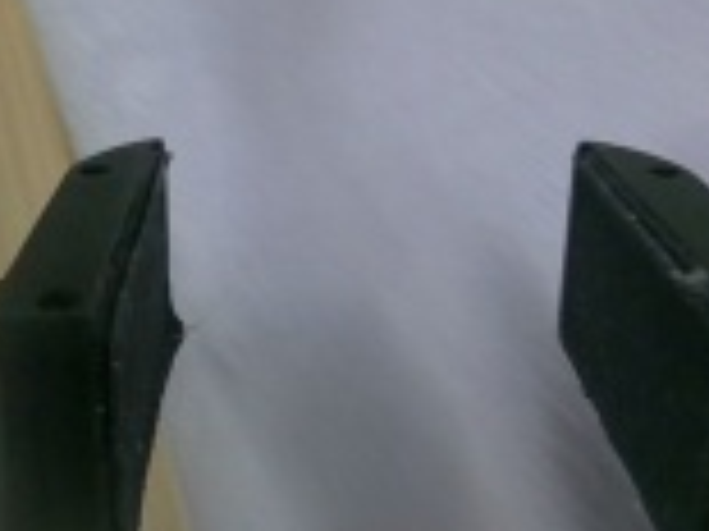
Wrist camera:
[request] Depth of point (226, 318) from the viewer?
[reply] 15.8 centimeters
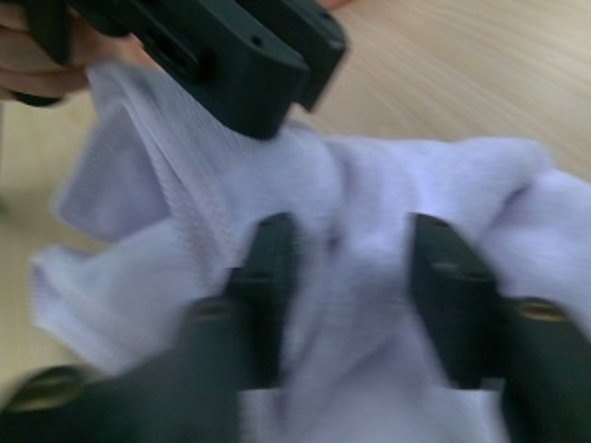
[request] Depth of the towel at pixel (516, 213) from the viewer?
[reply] 14.9 centimeters
